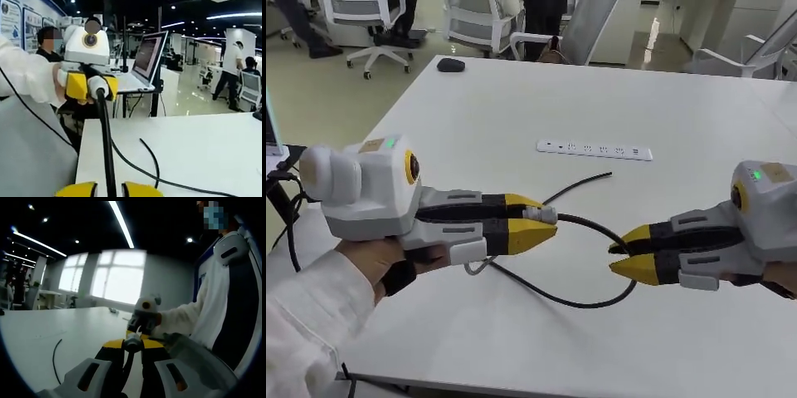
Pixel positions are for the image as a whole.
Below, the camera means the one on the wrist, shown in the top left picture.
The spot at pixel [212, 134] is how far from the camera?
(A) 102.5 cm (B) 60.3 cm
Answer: (B) 60.3 cm
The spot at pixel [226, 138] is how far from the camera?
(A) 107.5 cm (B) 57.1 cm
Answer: (B) 57.1 cm
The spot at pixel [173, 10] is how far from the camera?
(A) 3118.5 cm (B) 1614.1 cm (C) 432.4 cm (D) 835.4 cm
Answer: (C) 432.4 cm
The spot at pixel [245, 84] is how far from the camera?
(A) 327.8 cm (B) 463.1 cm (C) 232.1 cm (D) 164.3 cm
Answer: (C) 232.1 cm
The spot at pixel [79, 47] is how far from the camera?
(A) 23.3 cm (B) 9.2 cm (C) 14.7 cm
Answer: (A) 23.3 cm
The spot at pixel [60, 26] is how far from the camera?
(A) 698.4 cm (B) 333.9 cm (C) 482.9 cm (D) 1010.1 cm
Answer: (B) 333.9 cm
